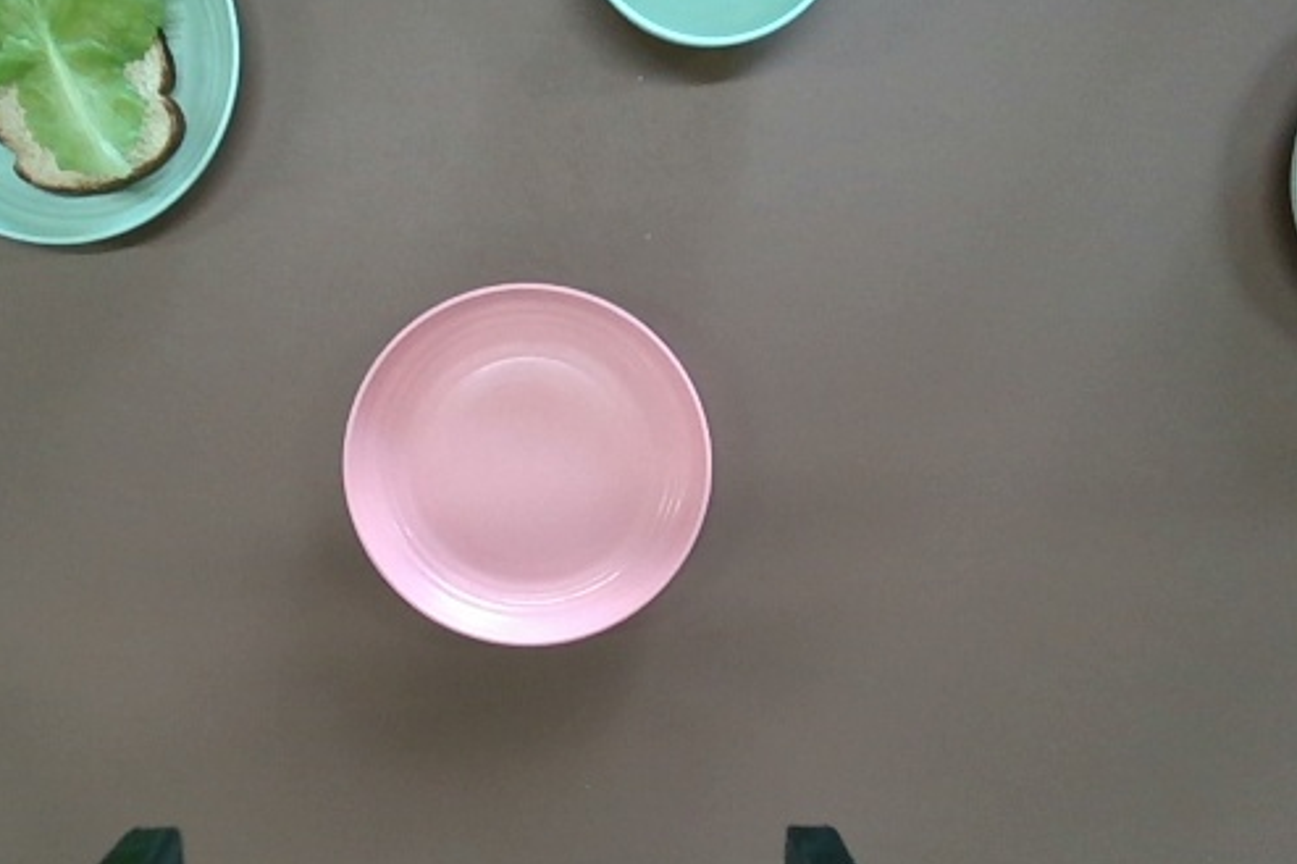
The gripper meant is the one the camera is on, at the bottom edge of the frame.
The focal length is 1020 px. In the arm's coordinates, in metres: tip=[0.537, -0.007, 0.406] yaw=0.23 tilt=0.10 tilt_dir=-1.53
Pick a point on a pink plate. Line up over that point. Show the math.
Pink plate: at (529, 453)
Spot straight below the gripper: (547, 437)
Gap right in the picture ≈ -0.010 m
Gap up in the picture ≈ -0.008 m
Picture right, in the arm's axes = (cos(yaw), sin(yaw)) = (cos(0.23), sin(0.23)) = (0.974, 0.228)
Picture up, in the arm's axes = (-sin(yaw), cos(yaw)) = (-0.228, 0.974)
Move = gap right * picture right + gap up * picture up = -0.010 * (0.974, 0.228) + (-0.008) * (-0.228, 0.974) = (-0.008, -0.010) m
New position = tip + move = (0.537, -0.007) + (-0.008, -0.010) = (0.529, -0.017) m
Length of the move = sqrt((-0.008)^2 + (-0.010)^2) = 0.013 m
Lined up to begin with (within 0.02 m)? 0.013 < 0.02, so yes
